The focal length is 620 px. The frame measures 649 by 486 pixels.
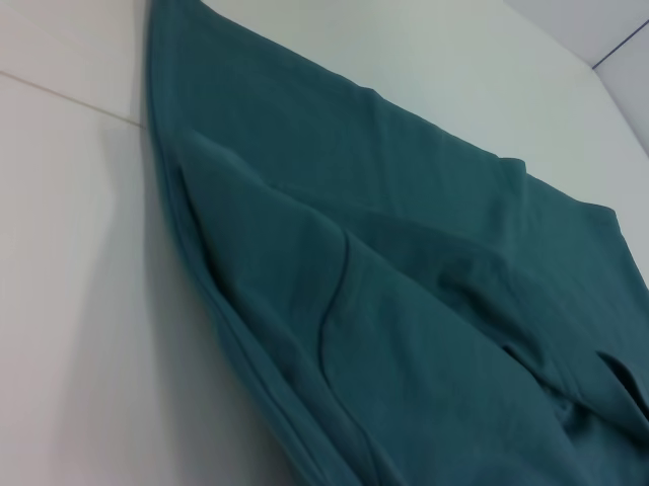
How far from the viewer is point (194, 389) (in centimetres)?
24.7

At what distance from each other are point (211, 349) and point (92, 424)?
6.0cm

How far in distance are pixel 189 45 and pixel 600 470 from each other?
0.36m

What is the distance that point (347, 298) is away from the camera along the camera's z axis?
31.7cm

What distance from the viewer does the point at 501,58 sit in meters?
0.77

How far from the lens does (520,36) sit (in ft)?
2.89

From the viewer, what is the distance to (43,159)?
0.870 ft

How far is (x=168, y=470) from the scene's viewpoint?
22.2 cm

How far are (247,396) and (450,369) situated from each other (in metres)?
0.12

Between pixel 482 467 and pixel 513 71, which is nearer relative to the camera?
pixel 482 467

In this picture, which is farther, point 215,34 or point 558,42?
point 558,42

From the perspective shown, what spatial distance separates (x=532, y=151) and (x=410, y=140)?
227 millimetres

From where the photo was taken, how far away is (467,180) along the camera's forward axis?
50.5cm

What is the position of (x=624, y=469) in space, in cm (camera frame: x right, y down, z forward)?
(19.5, 14.2, 39.7)

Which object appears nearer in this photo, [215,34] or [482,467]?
[482,467]

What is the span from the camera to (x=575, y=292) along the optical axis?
0.51 m

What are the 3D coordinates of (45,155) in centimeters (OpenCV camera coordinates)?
(-11.7, -3.9, 26.6)
